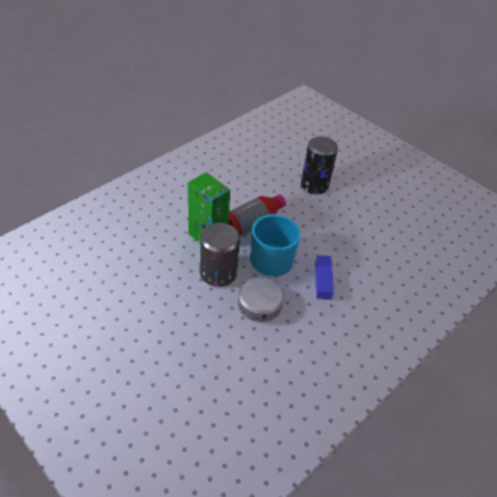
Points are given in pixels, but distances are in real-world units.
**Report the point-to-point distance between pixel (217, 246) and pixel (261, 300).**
0.128 m

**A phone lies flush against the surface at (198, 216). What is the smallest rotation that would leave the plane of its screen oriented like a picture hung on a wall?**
0°

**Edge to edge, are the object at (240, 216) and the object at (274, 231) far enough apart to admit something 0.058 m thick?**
no

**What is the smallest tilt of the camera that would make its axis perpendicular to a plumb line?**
48°

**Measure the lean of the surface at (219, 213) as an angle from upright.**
0°

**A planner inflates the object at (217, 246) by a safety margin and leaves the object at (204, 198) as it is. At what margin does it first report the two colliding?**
0.021 m

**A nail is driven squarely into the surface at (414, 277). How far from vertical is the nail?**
0°

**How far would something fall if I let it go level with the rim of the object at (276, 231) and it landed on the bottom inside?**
0.077 m

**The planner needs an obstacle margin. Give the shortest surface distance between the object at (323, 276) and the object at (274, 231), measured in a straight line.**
0.043 m

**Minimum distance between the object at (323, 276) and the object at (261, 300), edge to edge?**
0.068 m

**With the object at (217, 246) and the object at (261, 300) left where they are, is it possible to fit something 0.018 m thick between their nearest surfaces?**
yes

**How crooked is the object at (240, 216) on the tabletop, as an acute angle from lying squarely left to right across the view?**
38°

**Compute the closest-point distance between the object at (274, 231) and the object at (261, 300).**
0.030 m

